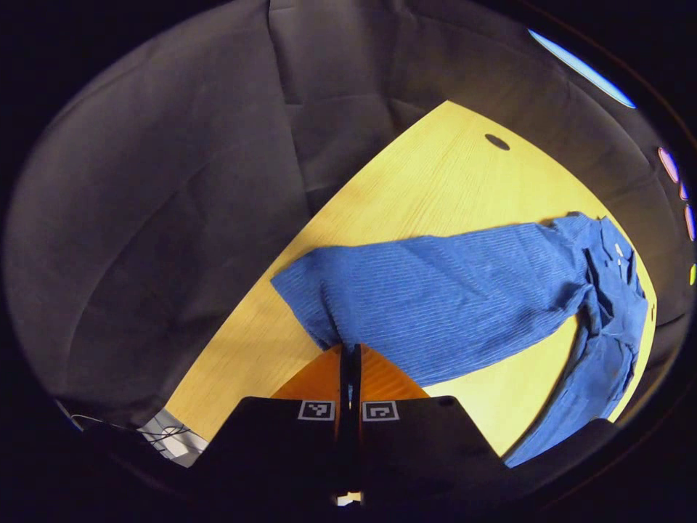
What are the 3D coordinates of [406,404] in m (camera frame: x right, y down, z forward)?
(0.021, 0.060, 0.068)

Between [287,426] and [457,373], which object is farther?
[457,373]

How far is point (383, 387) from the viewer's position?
0.09 metres

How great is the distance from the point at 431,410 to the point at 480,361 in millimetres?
131

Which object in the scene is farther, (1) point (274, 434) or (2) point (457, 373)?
(2) point (457, 373)

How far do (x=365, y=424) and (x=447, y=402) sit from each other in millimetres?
34

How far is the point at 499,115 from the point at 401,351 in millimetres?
530

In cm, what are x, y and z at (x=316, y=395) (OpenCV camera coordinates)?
(-1.3, 6.4, 8.3)

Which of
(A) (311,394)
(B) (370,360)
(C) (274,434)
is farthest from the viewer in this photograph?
(B) (370,360)

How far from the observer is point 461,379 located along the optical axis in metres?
0.16

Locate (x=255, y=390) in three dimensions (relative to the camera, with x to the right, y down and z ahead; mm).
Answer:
(-78, 122, 155)

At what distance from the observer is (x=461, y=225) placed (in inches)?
9.30

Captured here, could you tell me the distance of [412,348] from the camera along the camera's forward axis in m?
0.17

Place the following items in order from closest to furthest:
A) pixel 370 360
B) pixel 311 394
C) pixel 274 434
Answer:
pixel 274 434
pixel 311 394
pixel 370 360

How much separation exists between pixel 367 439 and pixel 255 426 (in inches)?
1.43

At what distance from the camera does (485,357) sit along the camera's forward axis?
15.9 centimetres

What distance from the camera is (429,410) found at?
0.06 metres

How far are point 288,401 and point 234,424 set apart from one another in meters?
0.03

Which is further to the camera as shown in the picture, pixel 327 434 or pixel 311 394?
pixel 311 394

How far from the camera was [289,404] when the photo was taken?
69 mm

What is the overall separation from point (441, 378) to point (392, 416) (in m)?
0.12

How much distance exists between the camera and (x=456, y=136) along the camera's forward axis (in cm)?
31.0

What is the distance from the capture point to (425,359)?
16.2 cm
